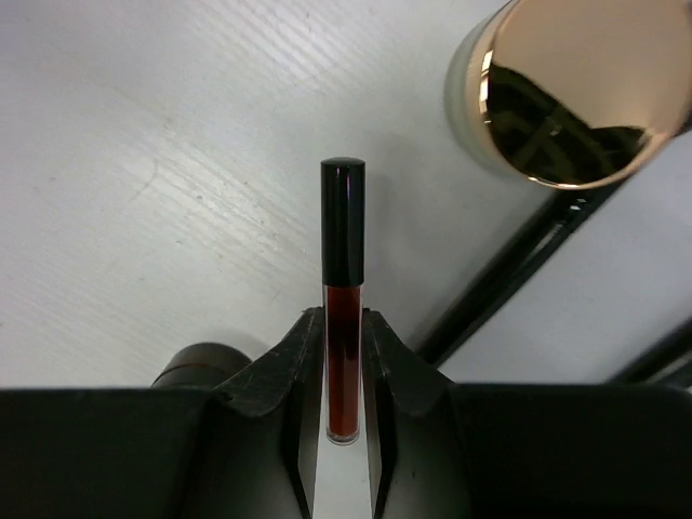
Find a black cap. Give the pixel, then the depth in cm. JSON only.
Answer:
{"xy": [343, 231], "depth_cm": 12.6}

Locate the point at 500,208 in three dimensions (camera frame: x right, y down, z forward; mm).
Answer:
(61, -19, 165)

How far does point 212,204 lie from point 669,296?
191 mm

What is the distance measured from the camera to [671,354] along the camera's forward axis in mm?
176

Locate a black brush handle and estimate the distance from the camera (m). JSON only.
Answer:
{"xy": [508, 276], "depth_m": 0.166}

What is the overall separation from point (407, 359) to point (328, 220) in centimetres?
5.0

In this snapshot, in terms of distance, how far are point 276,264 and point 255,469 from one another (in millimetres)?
124

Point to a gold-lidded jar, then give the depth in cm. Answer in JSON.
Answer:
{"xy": [573, 91], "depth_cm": 10.9}

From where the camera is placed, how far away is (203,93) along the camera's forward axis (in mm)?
154

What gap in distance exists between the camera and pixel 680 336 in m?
0.18

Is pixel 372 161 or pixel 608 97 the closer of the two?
pixel 608 97

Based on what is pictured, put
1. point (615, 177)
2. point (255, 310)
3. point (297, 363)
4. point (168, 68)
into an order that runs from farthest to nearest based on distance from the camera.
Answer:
point (255, 310) > point (168, 68) > point (615, 177) > point (297, 363)

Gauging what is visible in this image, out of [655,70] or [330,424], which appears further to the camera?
[330,424]

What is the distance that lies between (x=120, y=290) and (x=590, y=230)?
194mm

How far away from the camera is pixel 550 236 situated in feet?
0.52

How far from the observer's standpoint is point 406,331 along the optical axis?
18.2 cm

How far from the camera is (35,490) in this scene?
29 millimetres

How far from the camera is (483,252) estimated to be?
17.0cm

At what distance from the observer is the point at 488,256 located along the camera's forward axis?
0.560ft

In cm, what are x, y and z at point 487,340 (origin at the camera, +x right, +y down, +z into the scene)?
(6.2, 3.5, 18.3)
